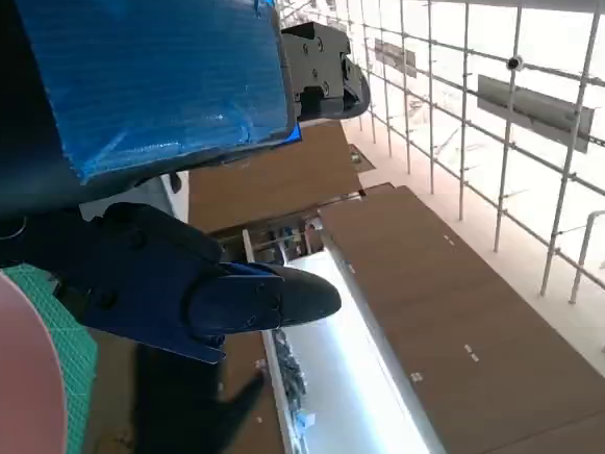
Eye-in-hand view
[request] Tell me if the surface at 476,278 is nearer to the camera than 10 ft. (yes/no)
[reply] Yes.
[request] Tell me if the surface at 497,411 is nearer to the camera than 2.9 ft. (yes/no)
[reply] No.
[request] Tell me if the surface at 407,170 is nearer to the camera than 30 ft. (yes/no)
[reply] Yes.
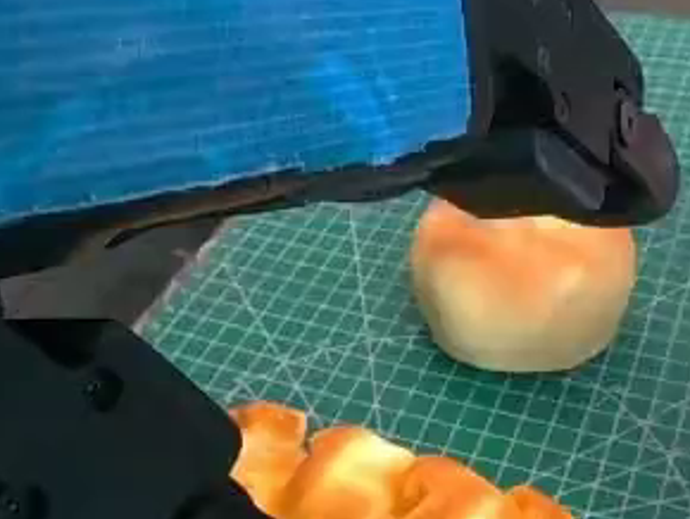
[request] Tell me if the surface at 434,327 is nearer to the camera than 2 ft. (yes/no)
[reply] Yes.
[request] Tell me if the surface at 389,224 is nearer to the camera than 0.6 ft. (yes/no)
[reply] No.
[request] Tell me if the surface at 277,346 is nearer to the camera than 0.5 ft. (yes/no)
[reply] No.
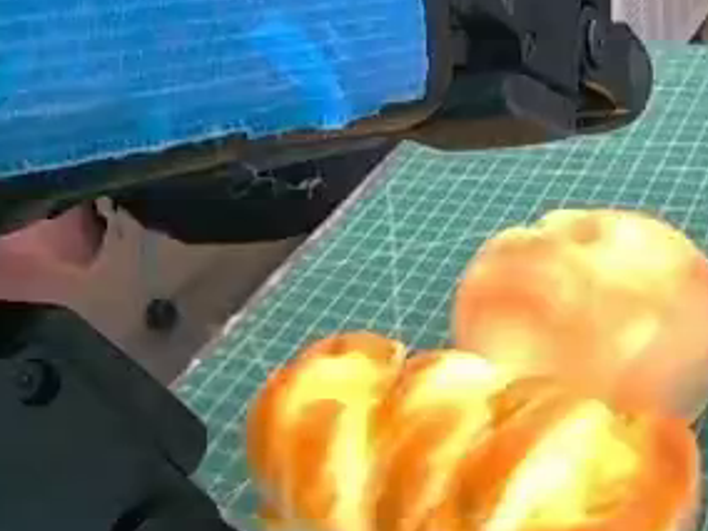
[request] Tell me if the surface at 626,449 is nearer to the camera than 0.39 ft. (yes/no)
[reply] No.
[request] Tell me if the surface at 641,357 is nearer to the camera than 2 ft. (yes/no)
[reply] Yes.
[request] Tell me if the surface at 225,275 is nearer to the camera than 8 ft. (yes/no)
[reply] Yes.
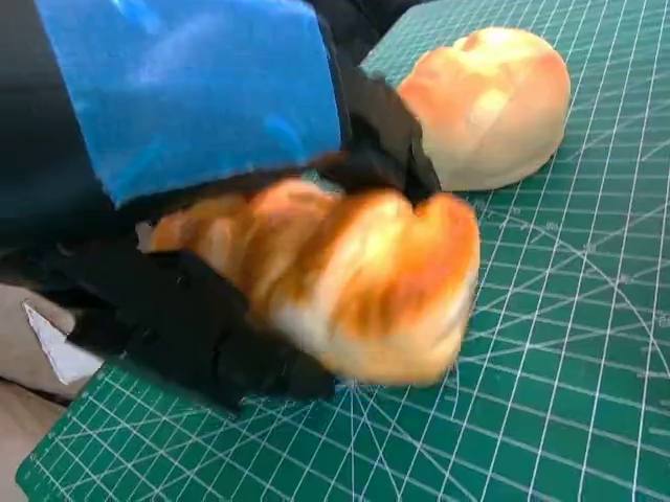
[request] Tell me if the surface at 505,478 is nearer to the camera than 0.21 ft. (yes/no)
[reply] No.
[request] Tell me if the surface at 638,31 is nearer to the camera than 0.4 ft. (yes/no)
[reply] No.
[request] Tell me if the surface at 477,54 is nearer to the camera than 0.8 ft. (yes/no)
[reply] Yes.
